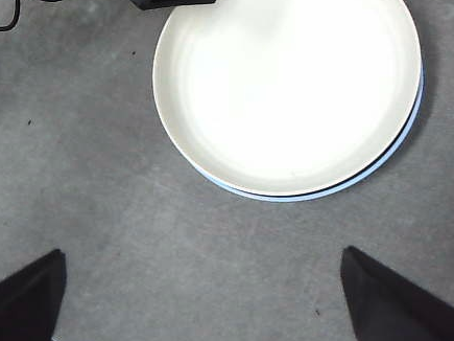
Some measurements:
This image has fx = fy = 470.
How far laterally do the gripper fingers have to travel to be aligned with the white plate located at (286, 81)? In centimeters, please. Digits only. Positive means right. 6.9
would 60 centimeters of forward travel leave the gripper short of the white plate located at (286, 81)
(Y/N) N
